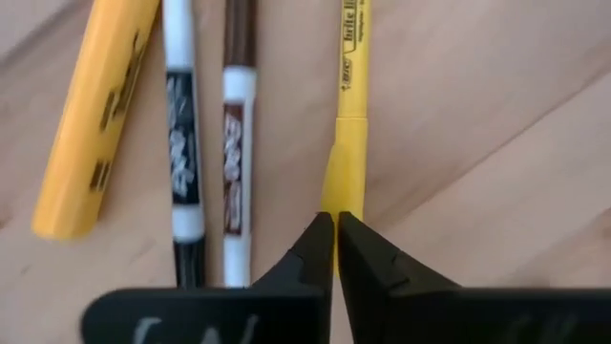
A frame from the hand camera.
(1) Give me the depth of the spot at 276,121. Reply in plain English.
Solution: The distance between the lens and the spot at 276,121 is 11.5 cm.
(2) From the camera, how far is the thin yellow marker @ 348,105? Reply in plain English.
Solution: The thin yellow marker @ 348,105 sits 10.8 cm from the camera.
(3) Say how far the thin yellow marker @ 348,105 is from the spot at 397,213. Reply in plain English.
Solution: The 3D distance between the thin yellow marker @ 348,105 and the spot at 397,213 comes to 4.6 cm.
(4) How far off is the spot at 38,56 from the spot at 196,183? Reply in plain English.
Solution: Going straight from the spot at 196,183 to the spot at 38,56 covers 7.3 cm.
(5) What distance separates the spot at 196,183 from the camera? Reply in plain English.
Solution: The spot at 196,183 has a depth from the camera of 11.1 cm.
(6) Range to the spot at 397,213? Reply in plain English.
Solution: The spot at 397,213 has a depth from the camera of 12.1 cm.
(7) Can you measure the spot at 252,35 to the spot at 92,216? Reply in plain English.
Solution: The straight-line distance between the spot at 252,35 and the spot at 92,216 is 8.8 cm.
